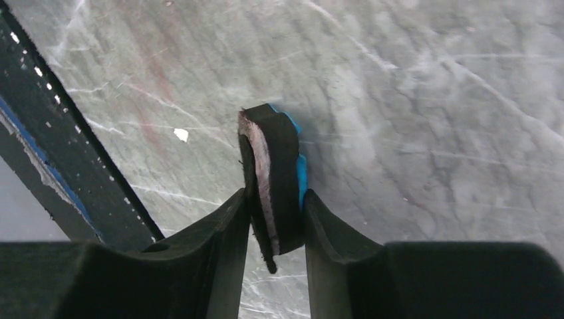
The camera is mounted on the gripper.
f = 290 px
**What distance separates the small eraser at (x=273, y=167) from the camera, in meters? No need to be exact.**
0.12

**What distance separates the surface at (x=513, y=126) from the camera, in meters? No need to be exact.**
0.11

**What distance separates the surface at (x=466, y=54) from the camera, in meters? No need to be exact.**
0.11

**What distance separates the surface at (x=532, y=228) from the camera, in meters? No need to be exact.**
0.13

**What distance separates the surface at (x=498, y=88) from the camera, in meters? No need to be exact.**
0.11

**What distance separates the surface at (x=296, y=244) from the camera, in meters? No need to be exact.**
0.14

